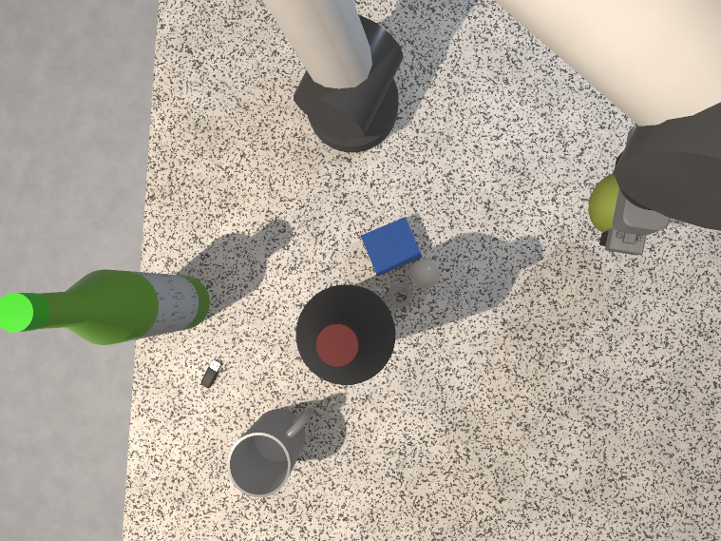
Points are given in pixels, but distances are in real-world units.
How far would I have to move to get from the spot at (703, 353) to the spot at (194, 290) in a straight line?
roughly 678 millimeters

Estimate depth: the block @ (391, 246).
roughly 608 millimeters

The ball @ (425, 274) closer than 900 millimeters to the lens?
yes

By how much does the camera's distance to the nut @ (406, 300) exceed its distance to the bottle @ (110, 306)?
roughly 187 millimeters

Which of the spot at (226, 127) and the spot at (359, 132) is at the greater distance from the camera?
the spot at (226, 127)

What's the distance to the spot at (703, 353) from the camera position?
roughly 616 millimeters

What distance is the spot at (313, 312) from the camera at?
roughly 385 millimeters

